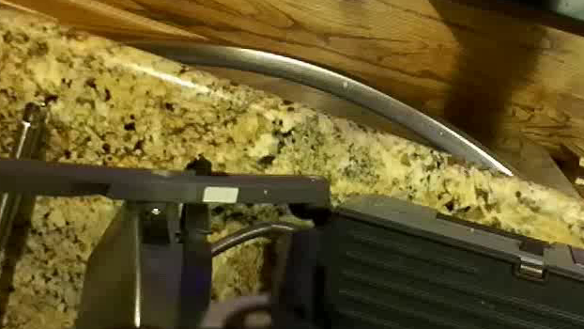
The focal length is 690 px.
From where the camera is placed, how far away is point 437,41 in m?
1.463

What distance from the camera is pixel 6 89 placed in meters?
0.646

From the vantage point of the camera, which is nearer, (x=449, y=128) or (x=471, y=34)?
(x=449, y=128)

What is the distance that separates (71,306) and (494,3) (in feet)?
3.578

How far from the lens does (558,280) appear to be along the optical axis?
0.445 meters

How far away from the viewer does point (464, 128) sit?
1.469 metres

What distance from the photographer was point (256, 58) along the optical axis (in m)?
0.680

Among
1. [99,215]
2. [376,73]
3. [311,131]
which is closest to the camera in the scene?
[311,131]

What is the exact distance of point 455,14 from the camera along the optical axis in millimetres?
1443

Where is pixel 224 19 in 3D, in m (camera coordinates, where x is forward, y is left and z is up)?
(1.589, 0.145, 0.323)

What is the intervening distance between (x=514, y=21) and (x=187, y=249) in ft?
4.039

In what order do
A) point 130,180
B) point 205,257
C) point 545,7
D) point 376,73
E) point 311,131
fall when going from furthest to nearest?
point 376,73
point 545,7
point 311,131
point 130,180
point 205,257

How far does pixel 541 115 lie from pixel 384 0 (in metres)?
0.416

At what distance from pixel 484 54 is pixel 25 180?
122.9cm

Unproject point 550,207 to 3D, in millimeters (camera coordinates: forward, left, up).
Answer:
(531, -207, -34)

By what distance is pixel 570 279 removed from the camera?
0.443 m

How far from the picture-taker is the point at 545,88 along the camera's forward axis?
1.409m

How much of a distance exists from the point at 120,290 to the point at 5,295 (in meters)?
0.382

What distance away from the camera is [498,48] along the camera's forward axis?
1.428m

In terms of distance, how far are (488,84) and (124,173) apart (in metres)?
1.186

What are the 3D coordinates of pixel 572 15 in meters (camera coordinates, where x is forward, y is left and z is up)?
(1.300, -0.545, 0.291)

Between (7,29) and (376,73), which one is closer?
(7,29)

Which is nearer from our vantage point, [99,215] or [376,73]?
[99,215]
